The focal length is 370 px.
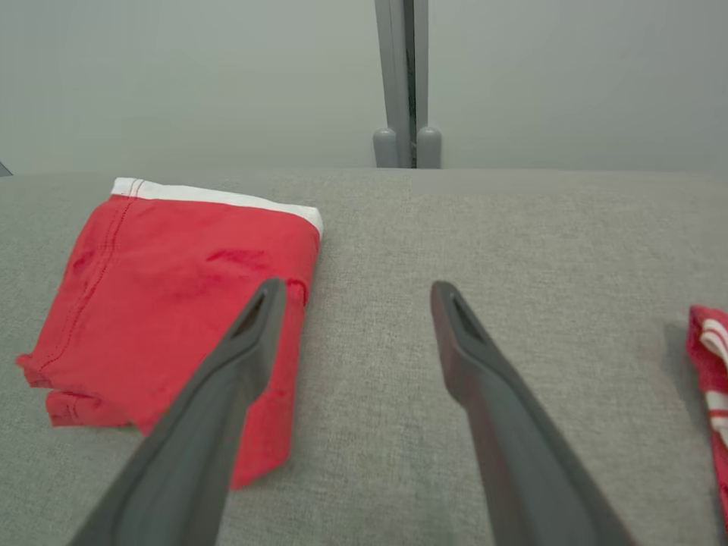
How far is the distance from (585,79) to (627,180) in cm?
25.7

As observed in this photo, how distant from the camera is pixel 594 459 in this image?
0.169 meters

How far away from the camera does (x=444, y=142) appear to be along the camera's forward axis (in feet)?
1.936

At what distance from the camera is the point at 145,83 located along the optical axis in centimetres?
61.6

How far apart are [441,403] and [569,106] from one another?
0.491 metres

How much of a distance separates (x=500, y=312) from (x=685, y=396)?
0.097 m

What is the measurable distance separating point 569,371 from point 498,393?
0.151 metres

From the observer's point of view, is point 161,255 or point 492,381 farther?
point 161,255

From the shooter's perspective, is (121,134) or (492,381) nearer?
(492,381)

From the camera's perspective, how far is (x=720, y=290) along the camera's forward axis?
0.707ft

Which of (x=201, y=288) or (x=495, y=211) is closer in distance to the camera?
(x=201, y=288)

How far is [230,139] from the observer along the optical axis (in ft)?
2.195

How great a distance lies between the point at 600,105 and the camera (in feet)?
1.605

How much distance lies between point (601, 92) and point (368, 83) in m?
0.313

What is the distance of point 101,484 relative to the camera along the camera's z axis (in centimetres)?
19.0

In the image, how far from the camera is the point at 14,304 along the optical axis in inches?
11.20

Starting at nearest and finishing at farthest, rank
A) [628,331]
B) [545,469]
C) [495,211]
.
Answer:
1. [545,469]
2. [628,331]
3. [495,211]

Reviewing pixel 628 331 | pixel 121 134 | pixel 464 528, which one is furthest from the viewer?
pixel 121 134

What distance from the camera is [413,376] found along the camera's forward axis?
20.4 cm

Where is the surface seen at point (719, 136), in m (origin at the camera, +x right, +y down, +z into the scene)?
(0.479, -0.184, 0.478)

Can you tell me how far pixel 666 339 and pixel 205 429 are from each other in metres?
0.237

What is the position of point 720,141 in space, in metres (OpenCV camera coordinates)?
(0.485, -0.179, 0.482)

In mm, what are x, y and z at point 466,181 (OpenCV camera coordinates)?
(89, -79, 319)
